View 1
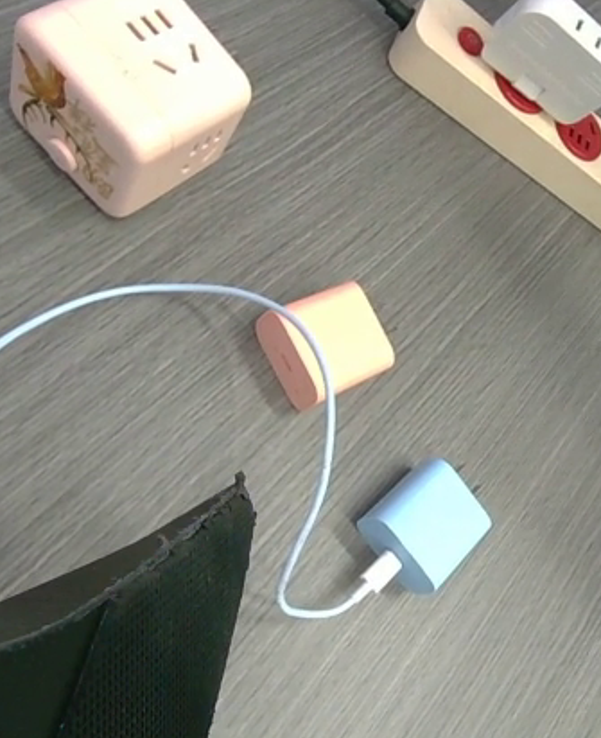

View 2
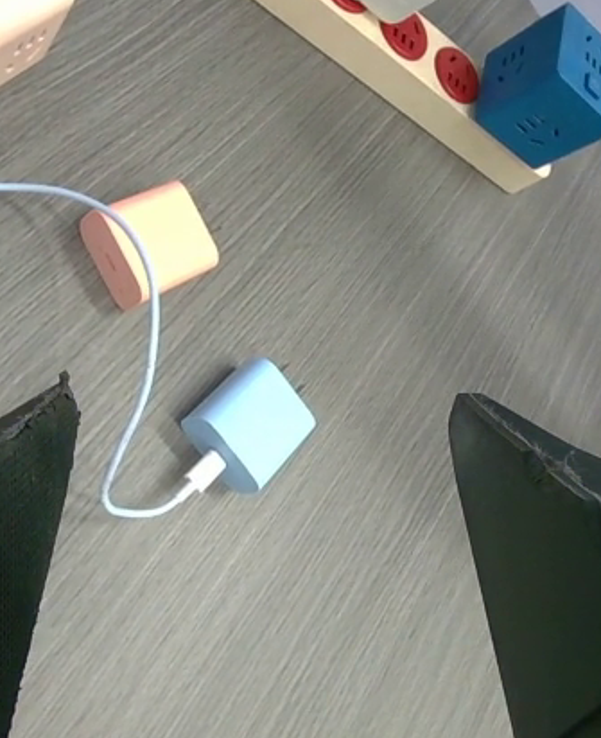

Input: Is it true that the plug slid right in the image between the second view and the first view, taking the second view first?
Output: yes
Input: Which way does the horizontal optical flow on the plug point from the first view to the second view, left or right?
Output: left
